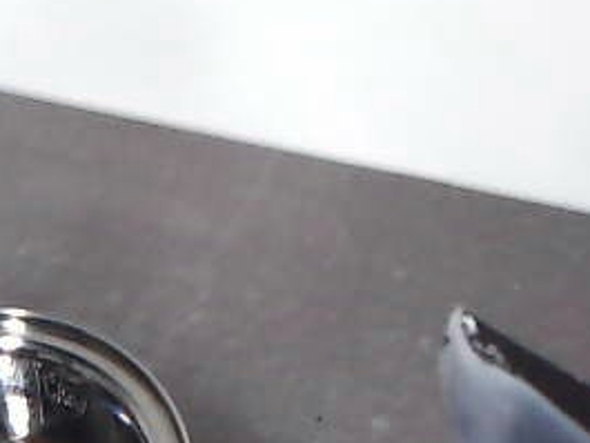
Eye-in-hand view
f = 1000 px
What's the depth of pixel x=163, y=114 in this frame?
Approx. 92.5 cm
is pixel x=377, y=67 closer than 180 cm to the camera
Yes
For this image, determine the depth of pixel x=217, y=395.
Approx. 69.2 cm
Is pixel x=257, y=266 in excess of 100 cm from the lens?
No
